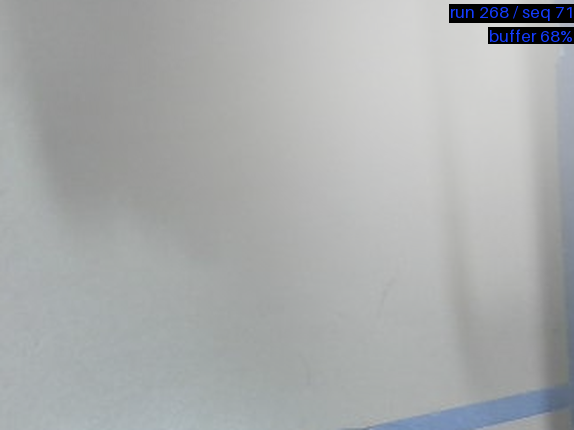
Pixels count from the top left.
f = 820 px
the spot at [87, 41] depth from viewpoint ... 24.4 cm
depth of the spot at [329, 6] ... 25.1 cm
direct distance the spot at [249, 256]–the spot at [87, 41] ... 8.2 cm
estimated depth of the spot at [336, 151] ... 26.2 cm
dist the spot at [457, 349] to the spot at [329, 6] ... 12.5 cm
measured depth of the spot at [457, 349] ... 28.5 cm
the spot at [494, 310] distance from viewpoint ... 28.4 cm
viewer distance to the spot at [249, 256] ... 26.6 cm
